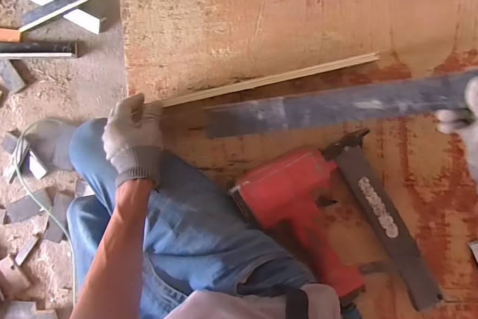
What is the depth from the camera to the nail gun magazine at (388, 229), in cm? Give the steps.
Opposite edges: (346, 148), (433, 307)
True size across the line of sight ≈ 28.4 cm
Size in the image = √((433 - 346)² + (307 - 148)²) = 181 px
Focal length ≈ 320 px
Depth = focal length · true size / size in the image = 320 · 28.4 / 181 = 50.2 cm
